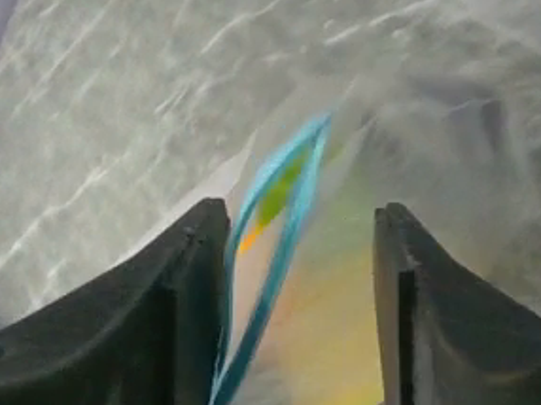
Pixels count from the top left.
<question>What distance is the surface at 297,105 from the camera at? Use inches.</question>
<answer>16.4 in</answer>
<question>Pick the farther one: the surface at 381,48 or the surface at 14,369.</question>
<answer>the surface at 381,48</answer>
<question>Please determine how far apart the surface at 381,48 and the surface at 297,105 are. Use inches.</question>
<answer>2.5 in</answer>
